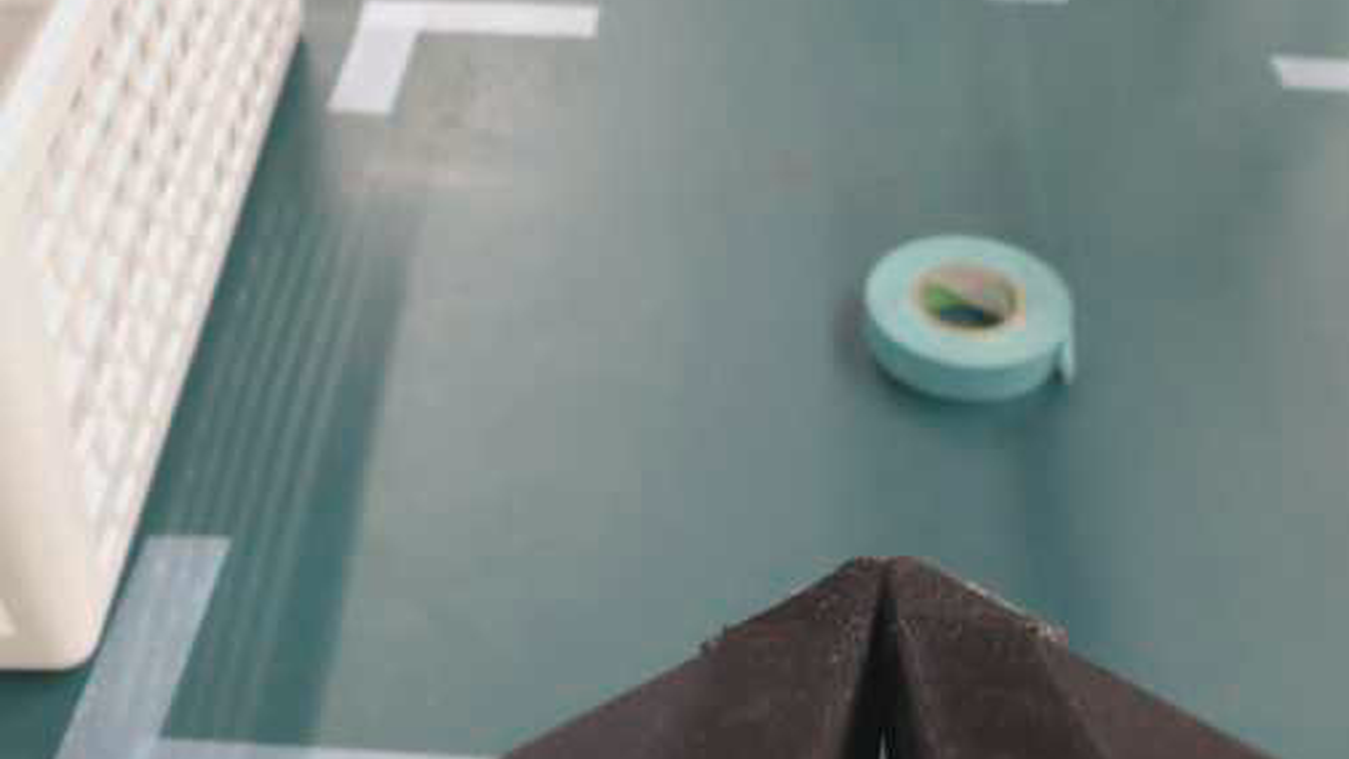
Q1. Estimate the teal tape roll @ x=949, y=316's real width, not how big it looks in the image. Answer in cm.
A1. 5.2 centimeters

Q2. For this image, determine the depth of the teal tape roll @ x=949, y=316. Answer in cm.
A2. 44.0 centimeters

